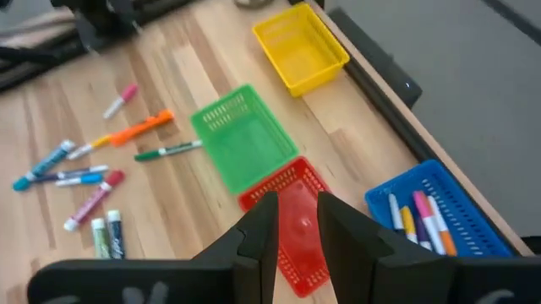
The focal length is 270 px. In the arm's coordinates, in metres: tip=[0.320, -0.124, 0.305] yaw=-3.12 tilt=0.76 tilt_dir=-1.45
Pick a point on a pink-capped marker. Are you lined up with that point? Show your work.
Pink-capped marker: at (419, 198)
Spot straight below the gripper: (300, 248)
Offset right in the picture ~ 0.174 m
Offset up in the picture ~ 0.066 m
Picture right, in the arm's axes = (cos(yaw), sin(yaw)) = (cos(-3.12), sin(-3.12)) = (-1.000, -0.022)
Picture up, in the arm's axes = (-sin(yaw), cos(yaw)) = (0.022, -1.000)
Move = offset right * picture right + offset up * picture up = 0.174 * (-1.000, -0.022) + 0.066 * (0.022, -1.000) = (-0.173, -0.070) m
New position = tip + move = (0.320, -0.124) + (-0.173, -0.070) = (0.147, -0.194) m
Length of the move = sqrt((-0.173)**2 + (-0.070)**2) = 0.187 m
Lined up (within 0.02 m)? 0.187 >= 0.02, so no
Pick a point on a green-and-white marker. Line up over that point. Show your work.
Green-and-white marker: at (145, 156)
Spot straight below the gripper: (300, 248)
Offset right in the picture ~ -0.265 m
Offset up in the picture ~ 0.155 m
Picture right, in the arm's axes = (cos(yaw), sin(yaw)) = (cos(-3.12), sin(-3.12)) = (-1.000, -0.022)
Picture up, in the arm's axes = (-sin(yaw), cos(yaw)) = (0.022, -1.000)
Move = offset right * picture right + offset up * picture up = -0.265 * (-1.000, -0.022) + 0.155 * (0.022, -1.000) = (0.268, -0.149) m
New position = tip + move = (0.320, -0.124) + (0.268, -0.149) = (0.588, -0.273) m
Length of the move = sqrt(0.268**2 + (-0.149)**2) = 0.307 m
Lined up to begin with (within 0.02 m)? 0.307 >= 0.02, so no
